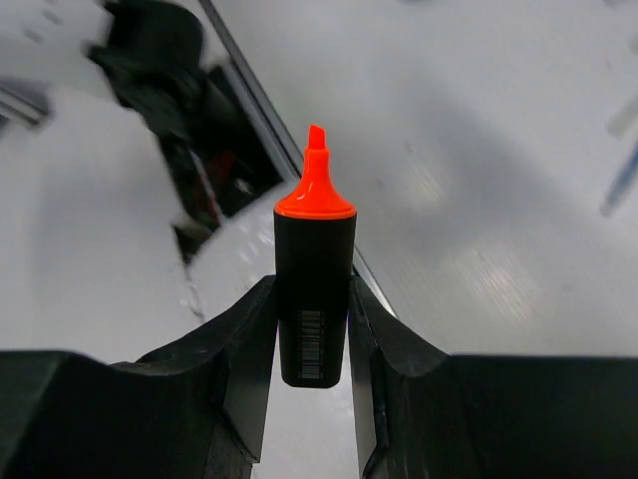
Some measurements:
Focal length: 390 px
Prompt: depth of pixel 533,247
A. 62.5 cm
B. 28.5 cm
C. 136.9 cm
Response: B.

Prompt: depth of pixel 602,141
A. 8.7 cm
B. 29.2 cm
C. 15.9 cm
D. 4.7 cm
Response: B.

Prompt: depth of pixel 221,390
A. 3.1 cm
B. 14.4 cm
C. 6.7 cm
Response: C.

Prompt: depth of pixel 310,302
A. 13.4 cm
B. 6.7 cm
C. 26.8 cm
D. 53.7 cm
Response: A.

Prompt: depth of pixel 222,197
A. 21.9 cm
B. 42.1 cm
C. 80.7 cm
Response: B.

Prompt: depth of pixel 22,150
A. 64.4 cm
B. 114.3 cm
Response: A.

Prompt: What's the depth of pixel 141,446 in this frame?
A. 3.2 cm
B. 4.5 cm
Response: B.

Prompt: Find the distance between pixel 141,446 and pixel 602,141.
A. 19.2 cm
B. 10.5 cm
C. 35.1 cm
D. 64.2 cm
Response: C.

